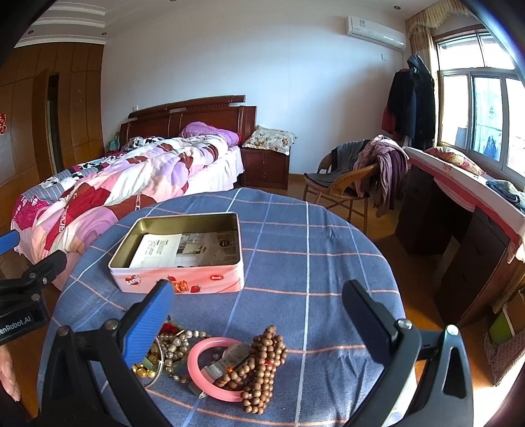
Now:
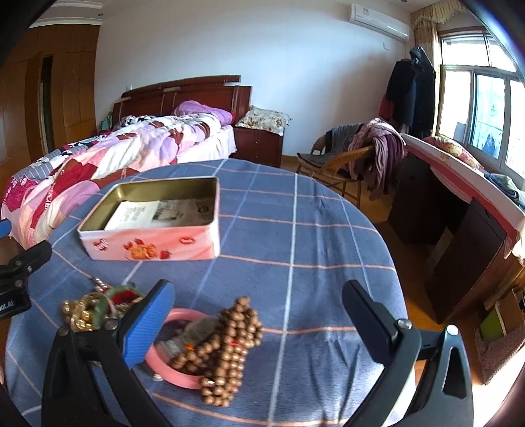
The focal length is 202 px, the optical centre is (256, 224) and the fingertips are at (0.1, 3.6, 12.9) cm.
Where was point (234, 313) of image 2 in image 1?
[265, 340]
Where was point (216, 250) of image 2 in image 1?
[241, 284]
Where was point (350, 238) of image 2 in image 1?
[358, 266]
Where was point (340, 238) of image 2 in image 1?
[349, 266]
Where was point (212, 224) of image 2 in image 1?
[238, 263]
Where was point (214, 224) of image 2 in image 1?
[240, 263]
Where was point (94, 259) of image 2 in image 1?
[124, 292]
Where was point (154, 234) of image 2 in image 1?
[186, 272]
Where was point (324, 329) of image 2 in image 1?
[336, 348]
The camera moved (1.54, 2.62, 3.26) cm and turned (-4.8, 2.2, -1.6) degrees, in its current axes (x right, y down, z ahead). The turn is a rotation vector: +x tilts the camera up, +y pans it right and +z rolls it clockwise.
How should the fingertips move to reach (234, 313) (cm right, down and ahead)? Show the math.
Match in image 1: (265, 340)
Lens distortion: too large to triangulate
Depth by eye ≈ 13.7 cm
Right of the camera ≈ -1.6 cm
Down from the camera ≈ 6.6 cm
From the fingertips = (right, down, depth) - fingertips = (-1.6, 6.6, 13.7) - (0.1, 3.6, 12.9) = (-1.7, 3.0, 0.8) cm
Is that point where the fingertips would close? no
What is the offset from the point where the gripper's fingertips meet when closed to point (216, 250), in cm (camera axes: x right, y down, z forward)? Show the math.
Match in image 1: (241, 284)
Lens distortion: small
With the camera's turn undone = (241, 284) rotated by (4.8, -2.2, 1.6) degrees = (232, 266)
Shift in x = 232 - 216 = 16 px
Pixels from centre = 232 - 256 = -24 px
Depth = (focal length × move right - pixels from centre × move ahead) / shift = (202 × 1.54 - (-24) × 3.26) / 16 = (311.08 - (-78.24)) / 16 = 389.32 / 16 = 24.3 cm
Right of the camera = (x - centre x) × depth / focal length = (216 - 256) × 24.3 / 202 = -4.8 cm
Down from the camera = (y - centre y) × depth / focal length = (250 - 224) × 24.3 / 202 = 3.1 cm
From the fingertips = (right, down, depth) - fingertips = (-4.8, 3.1, 24.3) - (0.1, 3.6, 12.9) = (-4.9, -0.5, 11.4) cm
Is that point where the fingertips would close? no
